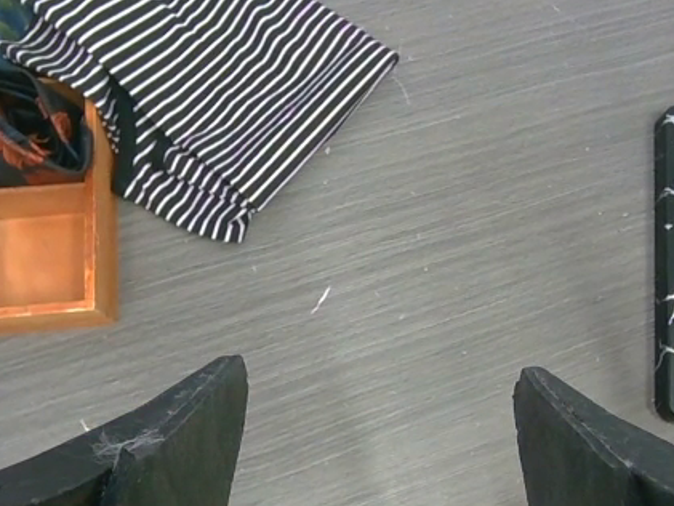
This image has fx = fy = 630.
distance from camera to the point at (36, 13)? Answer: 0.491 meters
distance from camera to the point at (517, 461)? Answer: 0.433 meters
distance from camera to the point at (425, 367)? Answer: 0.455 meters
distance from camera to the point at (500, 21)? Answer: 0.554 meters
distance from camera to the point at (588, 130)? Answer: 0.521 meters
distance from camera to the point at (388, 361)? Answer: 0.457 meters
